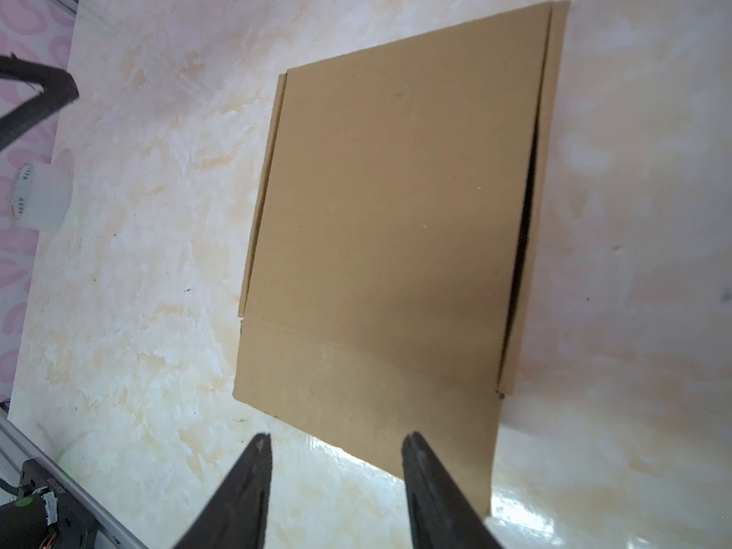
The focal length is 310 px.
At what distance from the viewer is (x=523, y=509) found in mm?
161

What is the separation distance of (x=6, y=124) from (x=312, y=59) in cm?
21.1

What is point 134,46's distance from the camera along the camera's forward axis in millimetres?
392

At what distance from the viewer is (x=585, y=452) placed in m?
0.154

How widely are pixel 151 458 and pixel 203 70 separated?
0.382m

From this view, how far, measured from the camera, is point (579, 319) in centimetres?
16.0

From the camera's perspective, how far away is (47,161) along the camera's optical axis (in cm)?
53.7

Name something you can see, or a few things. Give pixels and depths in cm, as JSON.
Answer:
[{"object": "tape roll", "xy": [40, 197], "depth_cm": 39.8}, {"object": "paper box", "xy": [397, 214], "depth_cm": 15.1}]

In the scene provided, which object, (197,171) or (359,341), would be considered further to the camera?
(197,171)

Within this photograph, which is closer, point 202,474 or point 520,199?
point 520,199

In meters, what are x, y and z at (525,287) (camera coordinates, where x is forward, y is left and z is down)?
(0.129, -0.062, 0.005)

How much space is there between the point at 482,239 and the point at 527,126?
45 millimetres

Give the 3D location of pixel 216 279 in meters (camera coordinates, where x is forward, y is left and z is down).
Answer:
(0.273, 0.140, 0.004)

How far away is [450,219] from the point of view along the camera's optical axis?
0.462 ft

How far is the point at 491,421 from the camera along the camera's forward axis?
0.416 ft

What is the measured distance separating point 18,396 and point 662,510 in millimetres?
743

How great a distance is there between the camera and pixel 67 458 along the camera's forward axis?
350mm

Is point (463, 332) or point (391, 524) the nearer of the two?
point (463, 332)
